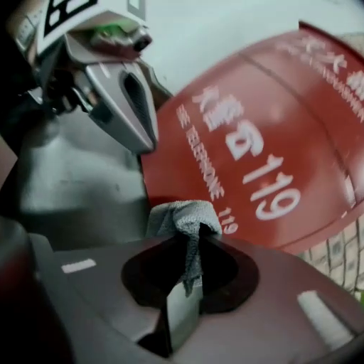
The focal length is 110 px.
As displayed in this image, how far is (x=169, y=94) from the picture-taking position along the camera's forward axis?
35.7 cm

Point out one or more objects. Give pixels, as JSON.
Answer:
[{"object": "grey cloth", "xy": [182, 213]}]

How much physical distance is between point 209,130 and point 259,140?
0.07m

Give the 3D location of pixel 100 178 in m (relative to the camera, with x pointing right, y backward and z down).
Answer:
(-0.176, -0.208, -0.006)

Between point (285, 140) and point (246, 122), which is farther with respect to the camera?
point (246, 122)

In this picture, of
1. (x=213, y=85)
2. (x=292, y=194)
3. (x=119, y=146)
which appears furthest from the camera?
(x=119, y=146)

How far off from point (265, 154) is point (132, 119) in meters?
0.15

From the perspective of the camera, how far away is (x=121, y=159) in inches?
10.32

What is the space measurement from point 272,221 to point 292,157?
7.7cm

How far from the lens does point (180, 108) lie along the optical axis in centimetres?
18.8

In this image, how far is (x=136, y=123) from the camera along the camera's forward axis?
9.0cm

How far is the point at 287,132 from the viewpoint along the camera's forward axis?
0.275 ft

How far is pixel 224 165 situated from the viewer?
0.13m

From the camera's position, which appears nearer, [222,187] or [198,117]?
[222,187]

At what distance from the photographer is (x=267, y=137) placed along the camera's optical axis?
0.10 m

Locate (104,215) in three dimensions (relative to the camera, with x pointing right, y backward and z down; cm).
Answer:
(-15.2, -18.7, 6.6)

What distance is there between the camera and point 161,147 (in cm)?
21.5

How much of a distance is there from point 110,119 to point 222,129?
13.4 centimetres
